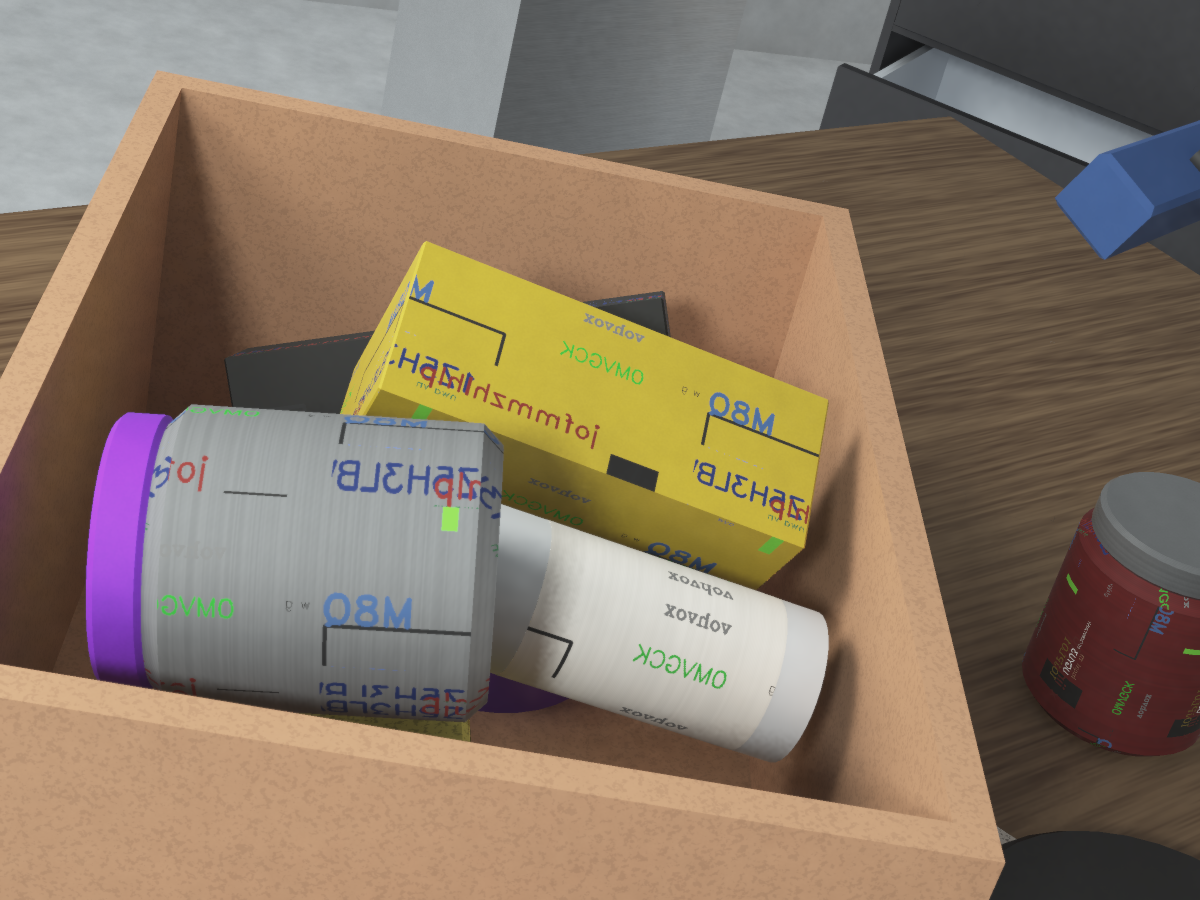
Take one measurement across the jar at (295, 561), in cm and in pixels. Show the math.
Real size ≈ 11.0 cm
Opposite edges: (88, 548), (496, 574)
Size in the image = √((496 - 88)² + (574 - 548)²) = 409 px
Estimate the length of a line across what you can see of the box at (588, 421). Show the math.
Real size ≈ 16.5 cm
Opposite edges: (372, 336), (810, 509)
Size in the image = √((810 - 372)² + (509 - 336)²) = 471 px
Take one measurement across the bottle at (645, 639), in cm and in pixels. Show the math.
Real size ≈ 5.2 cm
Opposite edges: (621, 714), (672, 562)
Size in the image = √((672 - 621)² + (714 - 562)²) = 160 px
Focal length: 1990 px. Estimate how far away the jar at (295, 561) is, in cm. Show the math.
Depth = focal length × real size / size in the image = 1990 × 11.0 / 409 = 53.5 cm
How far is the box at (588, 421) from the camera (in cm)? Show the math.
Depth = focal length × real size / size in the image = 1990 × 16.5 / 471 = 69.7 cm
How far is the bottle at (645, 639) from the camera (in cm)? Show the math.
Depth = focal length × real size / size in the image = 1990 × 5.2 / 160 = 64.7 cm
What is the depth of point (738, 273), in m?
0.867
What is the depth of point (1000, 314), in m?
1.211
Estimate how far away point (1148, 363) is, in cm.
119.9
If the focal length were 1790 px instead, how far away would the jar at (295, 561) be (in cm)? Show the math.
Depth = focal length × real size / size in the image = 1790 × 11.0 / 409 = 48.1 cm
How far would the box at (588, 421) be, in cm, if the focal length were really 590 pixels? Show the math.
Depth = focal length × real size / size in the image = 590 × 16.5 / 471 = 20.7 cm
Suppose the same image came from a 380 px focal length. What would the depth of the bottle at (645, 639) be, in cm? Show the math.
Depth = focal length × real size / size in the image = 380 × 5.2 / 160 = 12.3 cm
